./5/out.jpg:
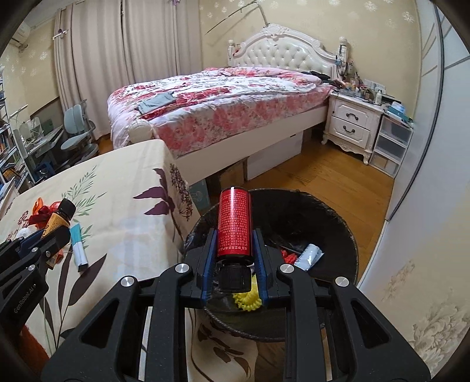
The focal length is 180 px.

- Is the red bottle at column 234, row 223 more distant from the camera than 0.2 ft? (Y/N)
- Y.
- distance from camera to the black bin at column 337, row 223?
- Somewhere near 0.9 ft.
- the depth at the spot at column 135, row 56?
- Roughly 6.2 ft.
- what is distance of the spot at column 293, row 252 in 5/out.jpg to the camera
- It's 1.1 ft away.
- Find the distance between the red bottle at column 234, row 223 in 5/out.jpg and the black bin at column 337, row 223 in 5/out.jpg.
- The distance is about 0.8 ft.
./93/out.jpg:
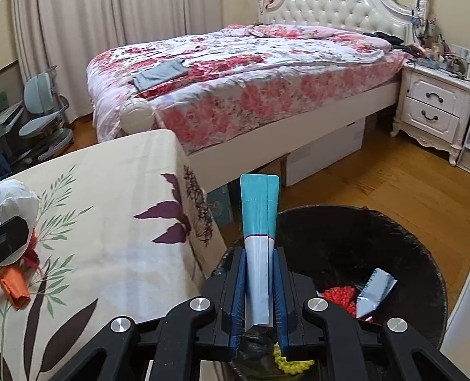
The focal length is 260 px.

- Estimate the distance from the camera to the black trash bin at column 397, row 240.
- Approximately 1.0 ft.
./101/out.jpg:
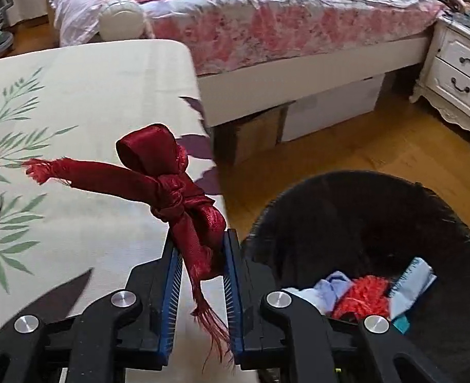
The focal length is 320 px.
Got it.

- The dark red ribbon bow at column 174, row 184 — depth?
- It's roughly 0.4 ft from the lens.
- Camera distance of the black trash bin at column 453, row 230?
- I'd estimate 1.0 ft.
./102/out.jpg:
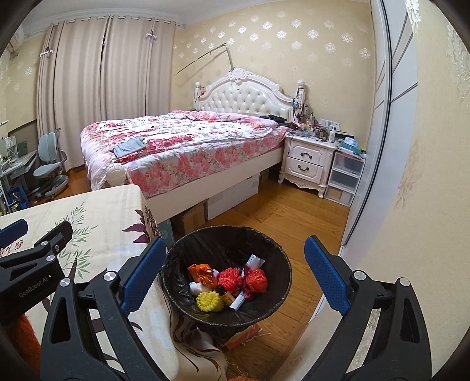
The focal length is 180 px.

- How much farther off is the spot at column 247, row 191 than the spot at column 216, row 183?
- Around 1.3 ft deeper.
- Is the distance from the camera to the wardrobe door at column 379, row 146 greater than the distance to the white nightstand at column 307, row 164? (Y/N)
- N.
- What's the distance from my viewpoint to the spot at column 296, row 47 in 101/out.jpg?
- Around 2.8 ft.
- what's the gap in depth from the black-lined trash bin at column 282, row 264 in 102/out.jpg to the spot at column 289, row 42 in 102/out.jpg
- By about 4.3 ft.
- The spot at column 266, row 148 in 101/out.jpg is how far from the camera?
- Approximately 3.9 ft.
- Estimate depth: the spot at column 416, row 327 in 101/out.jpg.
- 1.0 ft.
